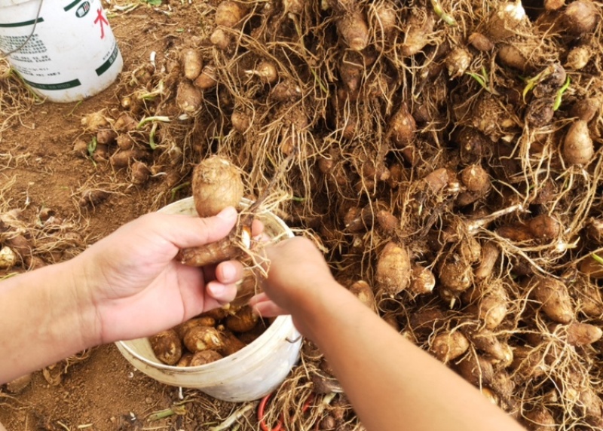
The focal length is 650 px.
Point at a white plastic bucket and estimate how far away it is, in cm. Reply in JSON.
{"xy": [235, 366], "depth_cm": 71.5}
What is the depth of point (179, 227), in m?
0.616
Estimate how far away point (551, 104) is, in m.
0.767
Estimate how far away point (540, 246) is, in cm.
79.9
